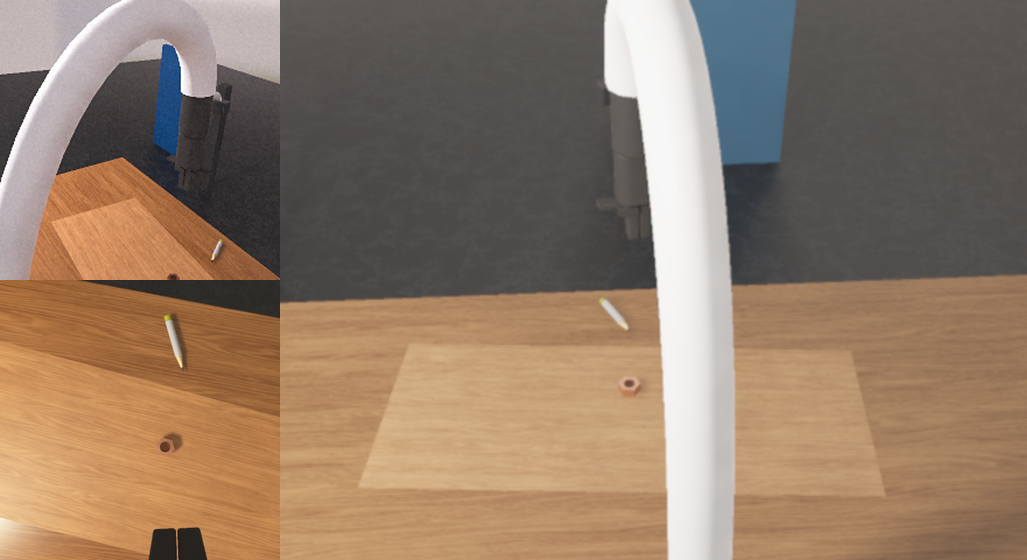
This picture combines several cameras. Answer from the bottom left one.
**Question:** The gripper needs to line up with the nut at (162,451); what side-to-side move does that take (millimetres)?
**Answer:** Left by 17 mm.

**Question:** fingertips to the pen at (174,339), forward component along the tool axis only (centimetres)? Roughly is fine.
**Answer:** 26 cm.

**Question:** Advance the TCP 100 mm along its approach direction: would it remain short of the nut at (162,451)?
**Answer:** Yep.

